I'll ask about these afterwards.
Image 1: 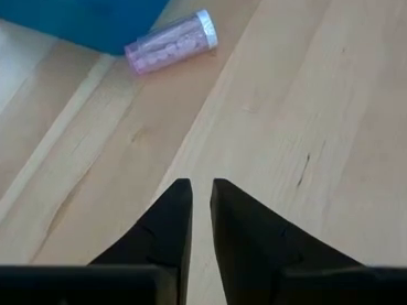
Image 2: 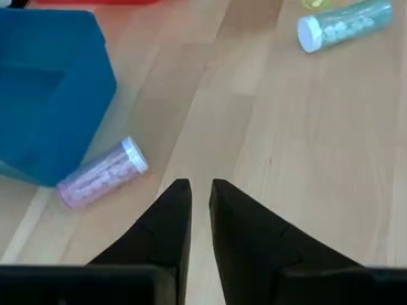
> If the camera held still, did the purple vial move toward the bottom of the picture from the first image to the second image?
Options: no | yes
yes
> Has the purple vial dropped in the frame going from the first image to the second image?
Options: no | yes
yes
